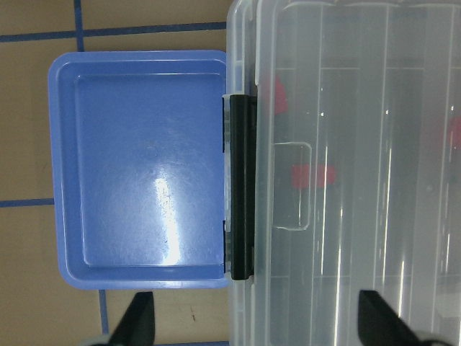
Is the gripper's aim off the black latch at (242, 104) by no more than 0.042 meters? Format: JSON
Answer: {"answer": false}
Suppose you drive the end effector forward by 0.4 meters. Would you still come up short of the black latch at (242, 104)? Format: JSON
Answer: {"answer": false}
